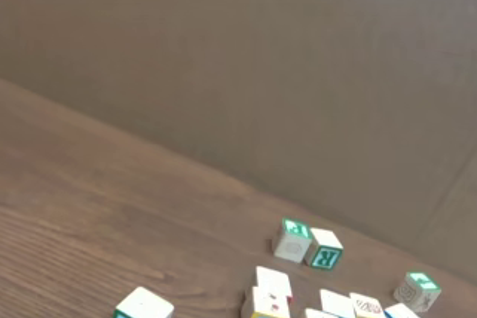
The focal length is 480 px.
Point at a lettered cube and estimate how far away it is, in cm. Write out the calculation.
Pixel: (419, 290)
Edges: (403, 281), (432, 302)
Size in the image = sqrt((432 - 403)^2 + (302 - 281)^2) = 36 px
Real size: about 3.5 cm
Depth = focal length * real size / size in the image = 480 * 3.5 / 36 = 46.7 cm
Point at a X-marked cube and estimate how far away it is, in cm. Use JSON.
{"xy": [263, 315], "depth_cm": 36.1}
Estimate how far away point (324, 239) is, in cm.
49.9
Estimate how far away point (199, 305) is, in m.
0.39
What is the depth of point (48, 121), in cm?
57.9
